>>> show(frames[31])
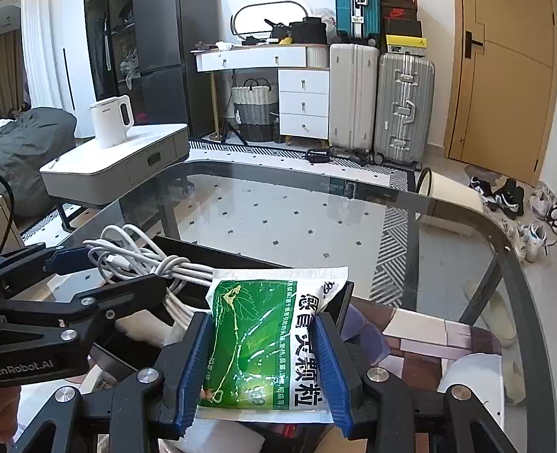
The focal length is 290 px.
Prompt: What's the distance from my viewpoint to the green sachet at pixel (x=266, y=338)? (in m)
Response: 0.11

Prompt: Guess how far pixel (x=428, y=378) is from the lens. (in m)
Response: 0.20

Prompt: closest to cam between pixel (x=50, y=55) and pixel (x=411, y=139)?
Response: pixel (x=411, y=139)

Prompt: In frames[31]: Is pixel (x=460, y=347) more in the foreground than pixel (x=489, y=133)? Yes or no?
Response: Yes

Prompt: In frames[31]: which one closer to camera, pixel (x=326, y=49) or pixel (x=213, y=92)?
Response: pixel (x=326, y=49)

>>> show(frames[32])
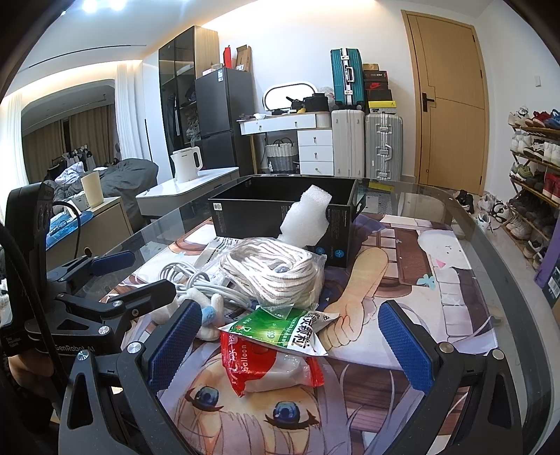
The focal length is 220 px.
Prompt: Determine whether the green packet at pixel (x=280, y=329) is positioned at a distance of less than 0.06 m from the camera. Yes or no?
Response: No

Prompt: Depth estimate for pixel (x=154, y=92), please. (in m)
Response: 2.11

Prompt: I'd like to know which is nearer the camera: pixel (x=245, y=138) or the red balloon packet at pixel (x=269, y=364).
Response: red balloon packet at pixel (x=269, y=364)

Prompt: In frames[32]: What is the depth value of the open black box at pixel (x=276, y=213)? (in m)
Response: 0.23

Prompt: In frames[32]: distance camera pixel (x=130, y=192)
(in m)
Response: 1.40

